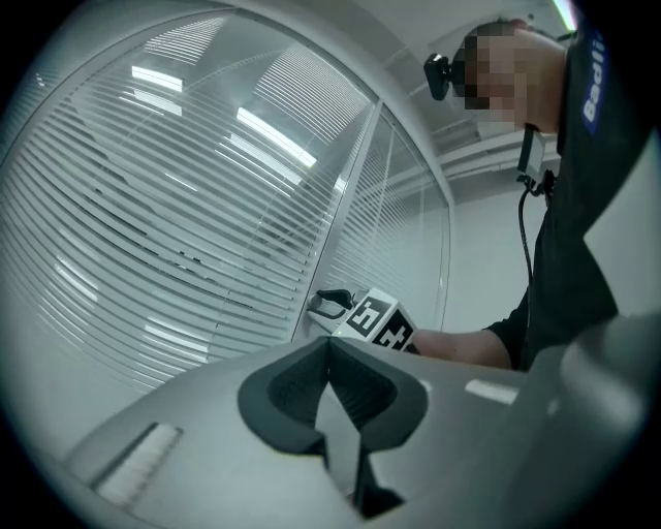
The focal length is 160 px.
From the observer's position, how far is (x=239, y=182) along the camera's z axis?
284mm

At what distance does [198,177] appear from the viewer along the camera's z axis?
0.233 m

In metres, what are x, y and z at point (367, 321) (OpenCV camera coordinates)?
(0.046, 0.073, 0.183)

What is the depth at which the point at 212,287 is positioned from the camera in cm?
24.9

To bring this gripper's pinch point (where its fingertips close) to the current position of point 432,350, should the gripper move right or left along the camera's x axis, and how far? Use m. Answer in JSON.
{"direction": "right", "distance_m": 0.147}

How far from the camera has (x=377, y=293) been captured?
0.697 ft

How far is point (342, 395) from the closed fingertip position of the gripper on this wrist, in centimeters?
4.3

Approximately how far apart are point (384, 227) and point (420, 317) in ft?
1.715

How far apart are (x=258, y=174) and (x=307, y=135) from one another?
21.7cm

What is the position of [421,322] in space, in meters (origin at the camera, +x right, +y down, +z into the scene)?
(0.488, 0.318, 0.731)

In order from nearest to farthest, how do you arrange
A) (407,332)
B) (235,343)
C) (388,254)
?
(407,332), (235,343), (388,254)

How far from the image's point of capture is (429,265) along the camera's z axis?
32.04 inches

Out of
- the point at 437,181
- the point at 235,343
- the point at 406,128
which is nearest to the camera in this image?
the point at 235,343

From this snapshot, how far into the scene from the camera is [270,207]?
328 mm

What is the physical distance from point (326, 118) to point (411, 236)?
61.5 cm

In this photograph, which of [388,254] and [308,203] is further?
[388,254]

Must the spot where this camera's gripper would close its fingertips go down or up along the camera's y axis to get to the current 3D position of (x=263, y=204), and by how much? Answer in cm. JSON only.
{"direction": "up", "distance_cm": 18.5}

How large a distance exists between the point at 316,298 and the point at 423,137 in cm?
160.8

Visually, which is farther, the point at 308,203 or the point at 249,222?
the point at 308,203

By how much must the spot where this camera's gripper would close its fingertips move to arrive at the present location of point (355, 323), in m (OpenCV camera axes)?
(0.025, 0.025, 0.083)

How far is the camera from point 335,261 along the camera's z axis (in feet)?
1.357

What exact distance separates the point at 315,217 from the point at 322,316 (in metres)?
0.245

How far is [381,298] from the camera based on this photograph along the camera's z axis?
0.659 ft

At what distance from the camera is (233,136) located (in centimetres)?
26.9

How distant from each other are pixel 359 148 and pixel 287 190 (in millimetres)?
367

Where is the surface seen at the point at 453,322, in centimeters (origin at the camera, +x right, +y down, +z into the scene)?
(95.7, 46.3, 97.7)
